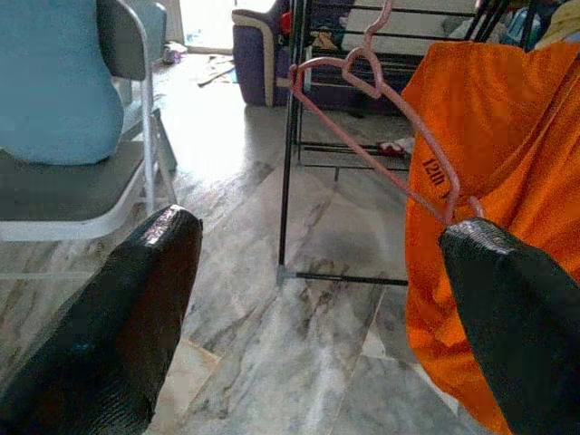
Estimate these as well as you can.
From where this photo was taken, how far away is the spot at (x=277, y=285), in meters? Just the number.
1.026
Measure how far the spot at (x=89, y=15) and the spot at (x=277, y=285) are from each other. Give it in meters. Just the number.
0.756
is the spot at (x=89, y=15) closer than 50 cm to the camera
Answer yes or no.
No.
